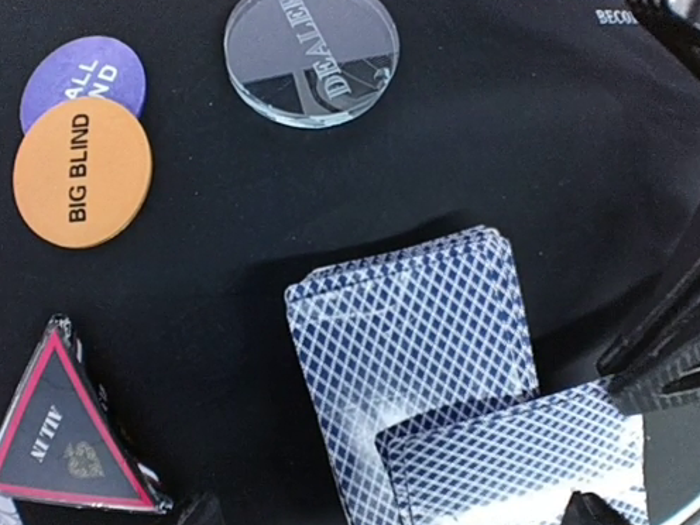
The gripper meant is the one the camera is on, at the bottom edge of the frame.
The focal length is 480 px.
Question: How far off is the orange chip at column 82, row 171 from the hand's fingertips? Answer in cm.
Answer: 13.2

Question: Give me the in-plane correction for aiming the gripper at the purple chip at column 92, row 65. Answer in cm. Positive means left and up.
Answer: +10.2, +9.6

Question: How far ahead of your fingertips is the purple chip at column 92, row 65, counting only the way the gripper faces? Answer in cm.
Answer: 8.6

